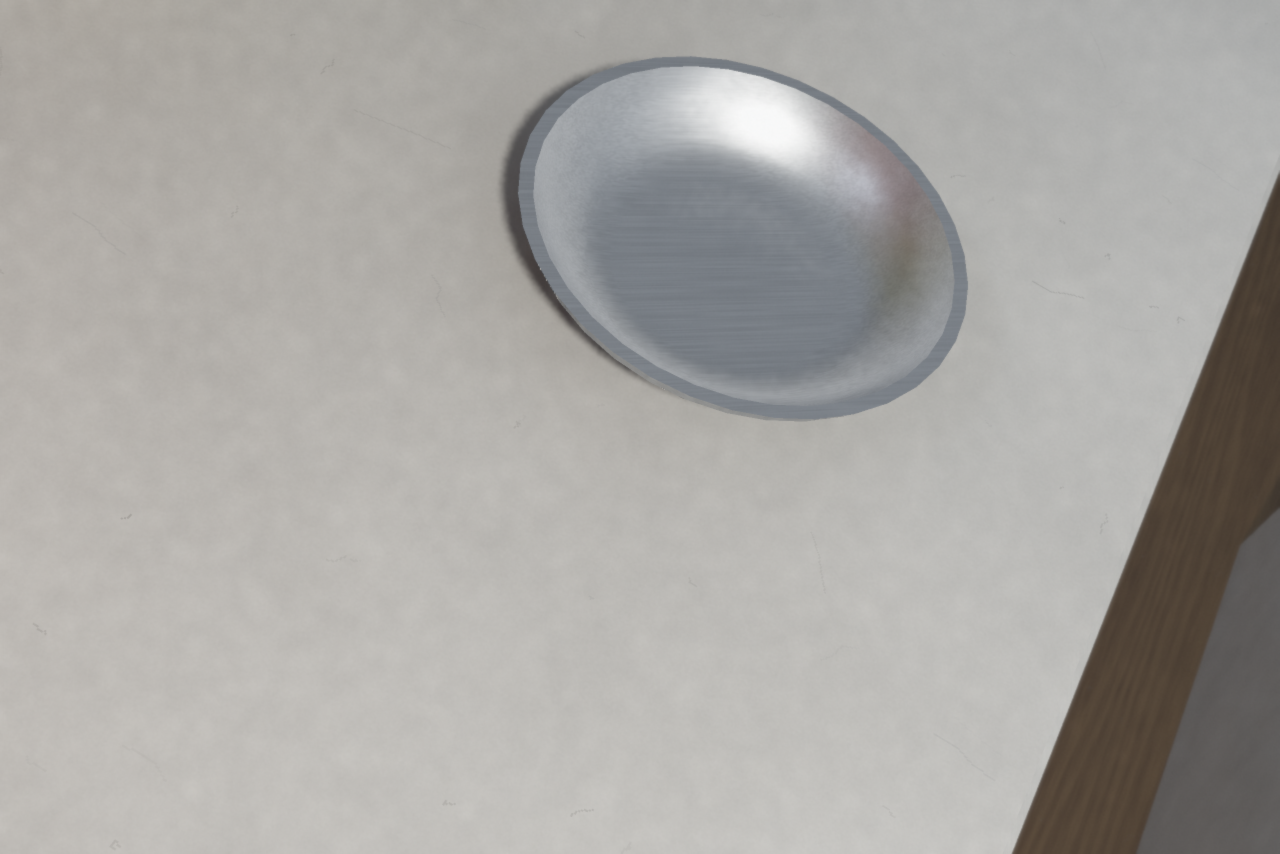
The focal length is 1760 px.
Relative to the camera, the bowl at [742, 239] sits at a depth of 373 mm.
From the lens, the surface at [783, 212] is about 381 mm away.
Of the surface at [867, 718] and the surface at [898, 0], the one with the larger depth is the surface at [898, 0].
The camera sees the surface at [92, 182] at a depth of 340 mm.
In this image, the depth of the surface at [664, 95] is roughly 376 mm.
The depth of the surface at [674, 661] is 314 mm.
